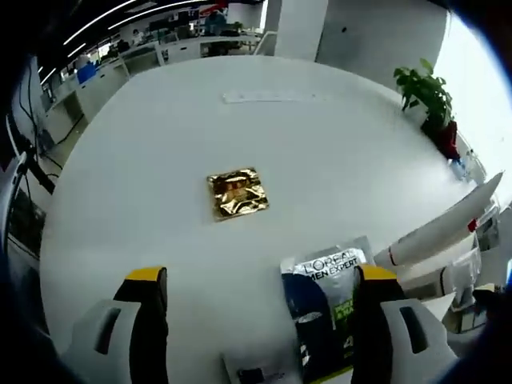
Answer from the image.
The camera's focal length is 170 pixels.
Query: What does the gold sachet seen at <237, 192> measure across?
Options: 0.061 metres | 0.038 metres | 0.098 metres | 0.159 metres
Result: 0.061 metres
Query: Which one is farther, camera-wise: the gold sachet seen at <237, 192> or the round white table seen at <160, 136>?
Options: the round white table | the gold sachet
Result: the round white table
